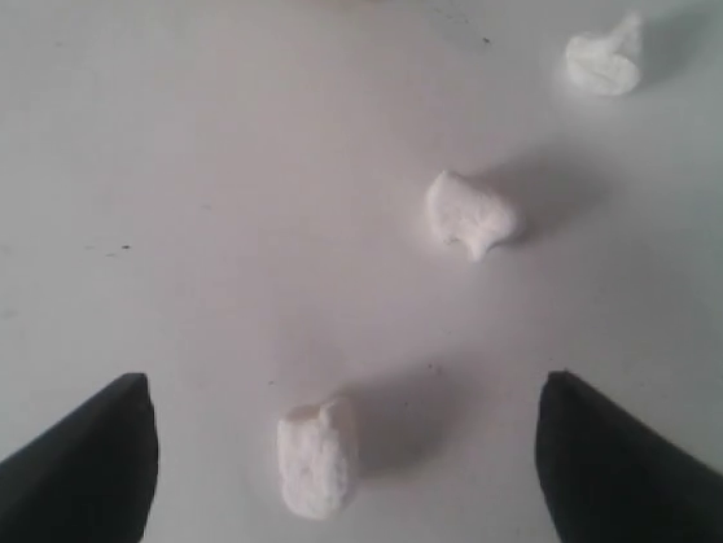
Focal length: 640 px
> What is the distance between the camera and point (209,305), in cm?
19.6
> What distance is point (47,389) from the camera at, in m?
0.187
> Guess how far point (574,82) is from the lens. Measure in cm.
21.3
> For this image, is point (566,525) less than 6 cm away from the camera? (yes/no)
no
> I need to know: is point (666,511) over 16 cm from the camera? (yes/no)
no
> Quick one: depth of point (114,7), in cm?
22.5
